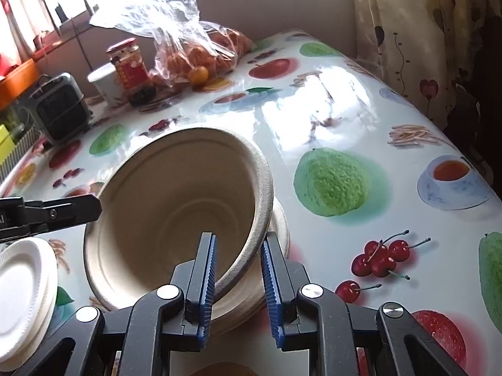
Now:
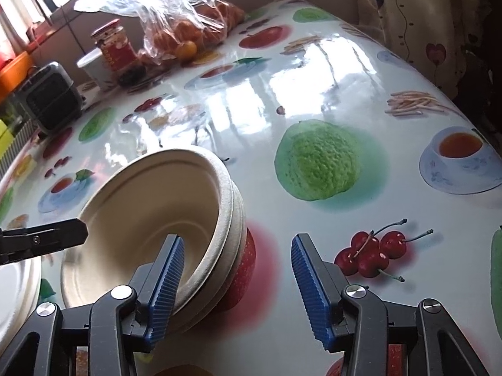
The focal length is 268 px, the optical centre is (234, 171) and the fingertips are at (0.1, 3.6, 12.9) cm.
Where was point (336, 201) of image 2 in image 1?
[349, 216]
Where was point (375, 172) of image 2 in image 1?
[381, 193]
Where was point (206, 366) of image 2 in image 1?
[245, 361]
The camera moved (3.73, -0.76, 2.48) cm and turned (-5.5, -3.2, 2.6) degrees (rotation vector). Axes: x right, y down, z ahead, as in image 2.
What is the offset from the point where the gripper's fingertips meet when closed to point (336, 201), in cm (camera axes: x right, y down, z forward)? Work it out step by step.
Match in image 1: (349, 216)
Lens distortion: too large to triangulate
Estimated depth ~ 18.0 cm
Right of the camera ~ 7.2 cm
Down from the camera ~ 2.1 cm
Offset = (right, down, depth) - fingertips = (7.2, 2.1, 18.0) - (0.1, 3.6, 12.9) = (7.1, -1.5, 5.1) cm
Between the fingers? no
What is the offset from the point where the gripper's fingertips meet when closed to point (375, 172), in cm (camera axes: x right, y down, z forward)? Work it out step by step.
Match in image 1: (381, 193)
Lens distortion: too large to triangulate
Estimated depth ~ 18.0 cm
Right of the camera ~ 10.5 cm
Down from the camera ~ 0.1 cm
Offset = (right, down, depth) - fingertips = (10.5, 0.1, 18.0) - (0.1, 3.6, 12.9) = (10.4, -3.5, 5.1) cm
Between the fingers? no
